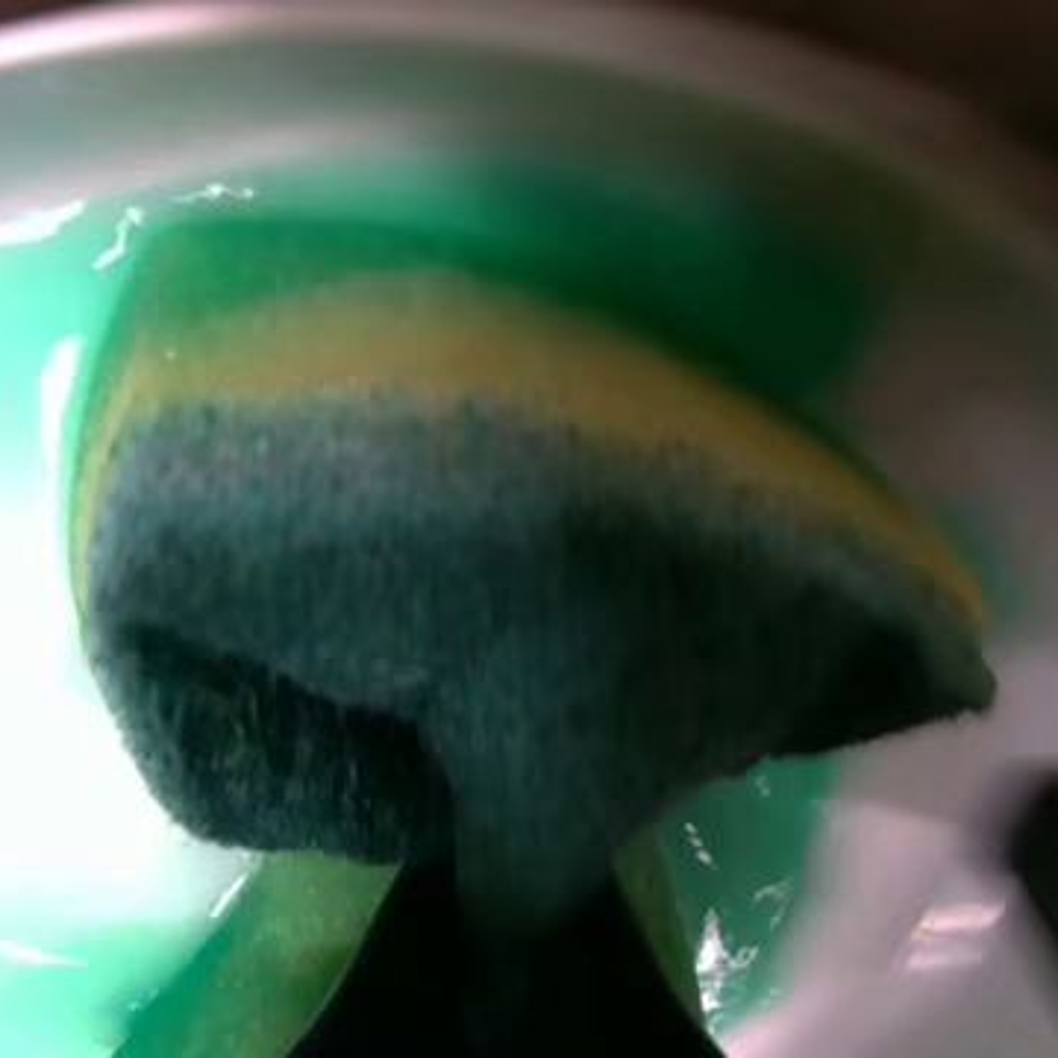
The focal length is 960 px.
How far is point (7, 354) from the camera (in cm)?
8.2
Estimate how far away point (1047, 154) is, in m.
0.090
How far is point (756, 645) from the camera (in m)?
0.102
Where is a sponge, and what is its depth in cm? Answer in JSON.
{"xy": [495, 586], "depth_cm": 9.1}
